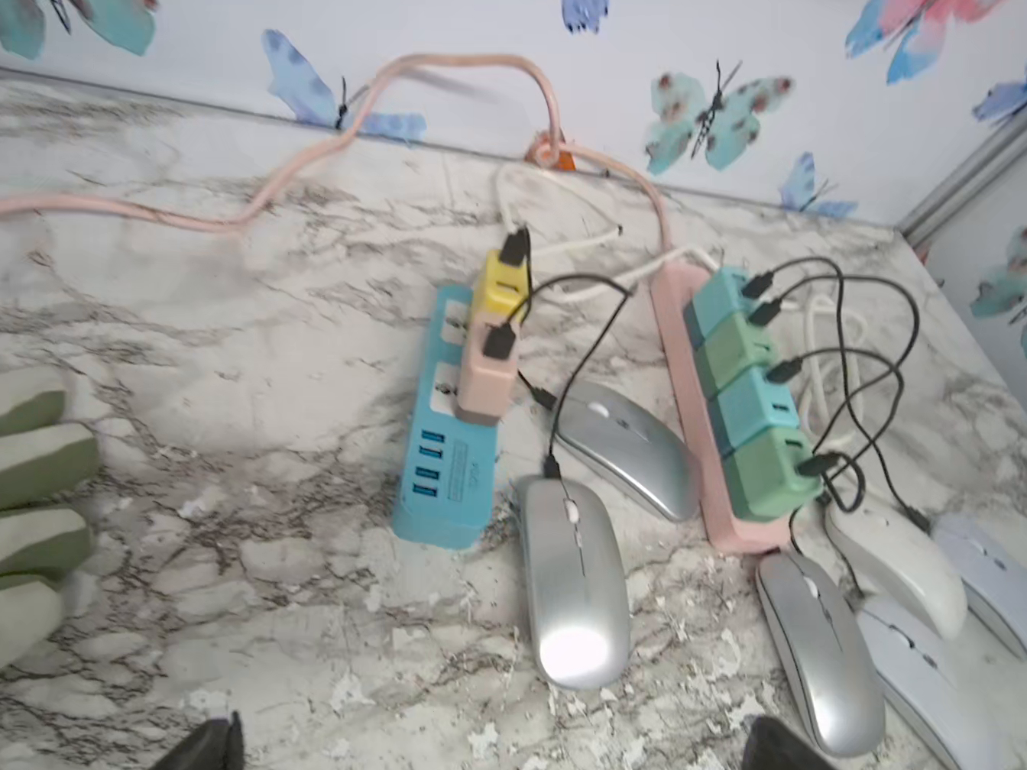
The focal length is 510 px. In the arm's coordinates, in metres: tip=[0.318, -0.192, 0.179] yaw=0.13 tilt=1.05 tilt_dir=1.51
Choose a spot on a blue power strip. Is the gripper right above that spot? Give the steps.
Blue power strip: at (445, 487)
Spot straight below the gripper: (366, 766)
Offset right in the image ≈ 0.025 m
Offset up in the image ≈ 0.119 m
Image right, in the arm's axes = (cos(yaw), sin(yaw)) = (cos(0.13), sin(0.13)) = (0.992, 0.130)
Image up, in the arm's axes = (-sin(yaw), cos(yaw)) = (-0.130, 0.992)
Move = offset right × image right + offset up × image up = 0.025 × (0.992, 0.130) + 0.119 × (-0.130, 0.992) = (0.009, 0.121) m
New position = tip + move = (0.318, -0.192) + (0.009, 0.121) = (0.327, -0.071) m
Distance to move = √(0.009² + 0.121²) = 0.121 m
Lined up (within 0.02 m)? 0.121 ≥ 0.02, so no
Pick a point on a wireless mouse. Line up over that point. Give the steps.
Wireless mouse: at (623, 443)
Spot straight below the gripper: (366, 766)
Offset right in the image ≈ 0.144 m
Offset up in the image ≈ 0.171 m
Image right, in the arm's axes = (cos(yaw), sin(yaw)) = (cos(0.13), sin(0.13)) = (0.992, 0.130)
Image up, in the arm's axes = (-sin(yaw), cos(yaw)) = (-0.130, 0.992)
Move = offset right × image right + offset up × image up = 0.144 × (0.992, 0.130) + 0.171 × (-0.130, 0.992) = (0.121, 0.188) m
New position = tip + move = (0.318, -0.192) + (0.121, 0.188) = (0.439, -0.004) m
Distance to move = √(0.121² + 0.188²) = 0.224 m
Lined up already (within 0.02 m)? 0.224 ≥ 0.02, so no
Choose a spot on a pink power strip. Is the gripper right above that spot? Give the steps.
Pink power strip: at (736, 535)
Spot straight below the gripper: (366, 766)
Offset right in the image ≈ 0.213 m
Offset up in the image ≈ 0.117 m
Image right, in the arm's axes = (cos(yaw), sin(yaw)) = (cos(0.13), sin(0.13)) = (0.992, 0.130)
Image up, in the arm's axes = (-sin(yaw), cos(yaw)) = (-0.130, 0.992)
Move = offset right × image right + offset up × image up = 0.213 × (0.992, 0.130) + 0.117 × (-0.130, 0.992) = (0.196, 0.144) m
New position = tip + move = (0.318, -0.192) + (0.196, 0.144) = (0.514, -0.048) m
Distance to move = √(0.196² + 0.144²) = 0.243 m
Lined up (within 0.02 m)? 0.243 ≥ 0.02, so no
